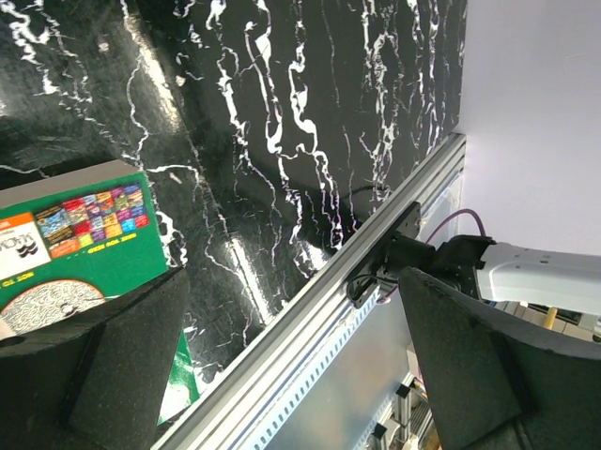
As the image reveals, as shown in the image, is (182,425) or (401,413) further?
(401,413)

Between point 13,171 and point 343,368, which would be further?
point 343,368

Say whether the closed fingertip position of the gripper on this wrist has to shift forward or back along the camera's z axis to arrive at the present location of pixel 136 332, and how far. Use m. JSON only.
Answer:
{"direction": "back", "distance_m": 0.049}

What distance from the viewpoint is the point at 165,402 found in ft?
0.902

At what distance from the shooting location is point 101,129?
21.2 cm

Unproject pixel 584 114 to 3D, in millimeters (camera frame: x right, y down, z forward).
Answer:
(437, -176, 559)

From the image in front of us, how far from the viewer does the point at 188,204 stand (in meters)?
0.272

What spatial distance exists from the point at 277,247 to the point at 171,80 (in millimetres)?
185

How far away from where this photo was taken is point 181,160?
10.13 inches

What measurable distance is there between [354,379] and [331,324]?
188 mm

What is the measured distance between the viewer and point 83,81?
197 mm

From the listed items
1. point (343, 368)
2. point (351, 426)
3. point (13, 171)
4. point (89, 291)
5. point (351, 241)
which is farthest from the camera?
point (351, 426)

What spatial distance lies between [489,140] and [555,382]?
2.352 ft

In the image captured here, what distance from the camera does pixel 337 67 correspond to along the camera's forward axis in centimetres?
35.6

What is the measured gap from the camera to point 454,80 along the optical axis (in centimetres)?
58.7

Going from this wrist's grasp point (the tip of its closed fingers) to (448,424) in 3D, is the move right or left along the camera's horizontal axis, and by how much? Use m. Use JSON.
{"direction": "right", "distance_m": 0.044}

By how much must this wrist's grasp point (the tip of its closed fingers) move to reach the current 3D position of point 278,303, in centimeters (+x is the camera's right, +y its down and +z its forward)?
(-2.3, 6.1, 24.5)

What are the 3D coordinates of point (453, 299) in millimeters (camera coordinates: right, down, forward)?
(44, 21, 106)

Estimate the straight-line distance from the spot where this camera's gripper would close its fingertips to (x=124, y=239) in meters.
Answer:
0.120

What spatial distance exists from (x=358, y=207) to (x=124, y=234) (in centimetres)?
31.2

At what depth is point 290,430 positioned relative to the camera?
0.500m

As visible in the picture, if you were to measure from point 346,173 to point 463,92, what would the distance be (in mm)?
367

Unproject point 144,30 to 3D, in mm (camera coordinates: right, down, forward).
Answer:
(-93, -117, 213)

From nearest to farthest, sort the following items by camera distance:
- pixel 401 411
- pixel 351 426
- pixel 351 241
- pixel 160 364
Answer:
pixel 160 364, pixel 351 241, pixel 351 426, pixel 401 411

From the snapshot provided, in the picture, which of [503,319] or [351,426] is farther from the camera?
[351,426]

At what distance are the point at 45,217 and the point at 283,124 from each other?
200 millimetres

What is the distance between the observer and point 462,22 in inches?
21.70
